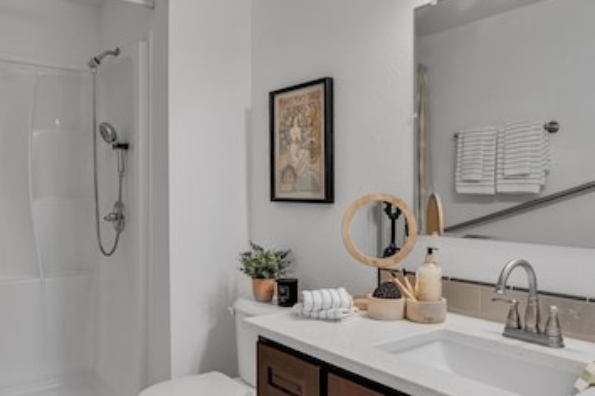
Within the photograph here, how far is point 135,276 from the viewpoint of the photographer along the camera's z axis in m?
2.74

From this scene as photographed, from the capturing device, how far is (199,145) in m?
2.54

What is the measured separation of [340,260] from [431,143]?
654mm

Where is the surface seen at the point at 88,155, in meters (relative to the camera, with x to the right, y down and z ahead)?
(-1.36, -0.28, 3.37)

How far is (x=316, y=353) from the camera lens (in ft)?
4.47

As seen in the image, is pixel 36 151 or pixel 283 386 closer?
pixel 283 386

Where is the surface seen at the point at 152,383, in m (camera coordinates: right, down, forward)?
(-0.74, 0.94, 2.62)

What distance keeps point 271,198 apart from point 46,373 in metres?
1.91

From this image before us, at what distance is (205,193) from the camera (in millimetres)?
2567

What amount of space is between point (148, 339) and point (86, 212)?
3.78ft

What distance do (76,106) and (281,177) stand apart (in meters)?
1.71

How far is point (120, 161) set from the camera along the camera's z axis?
9.51 ft

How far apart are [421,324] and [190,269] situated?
1.29 m

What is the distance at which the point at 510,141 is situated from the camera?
1605mm

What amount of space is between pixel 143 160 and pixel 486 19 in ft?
5.74

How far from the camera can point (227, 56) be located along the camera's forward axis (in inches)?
104

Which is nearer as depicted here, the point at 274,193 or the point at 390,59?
the point at 390,59

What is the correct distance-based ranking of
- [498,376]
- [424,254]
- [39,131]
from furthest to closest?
[39,131] > [424,254] > [498,376]

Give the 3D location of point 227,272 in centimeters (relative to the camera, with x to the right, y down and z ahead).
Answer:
(-36, 38, 265)

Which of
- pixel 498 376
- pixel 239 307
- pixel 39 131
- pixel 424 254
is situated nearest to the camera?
pixel 498 376

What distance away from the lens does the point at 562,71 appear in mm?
1484

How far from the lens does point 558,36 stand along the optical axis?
150 centimetres

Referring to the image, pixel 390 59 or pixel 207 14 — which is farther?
pixel 207 14
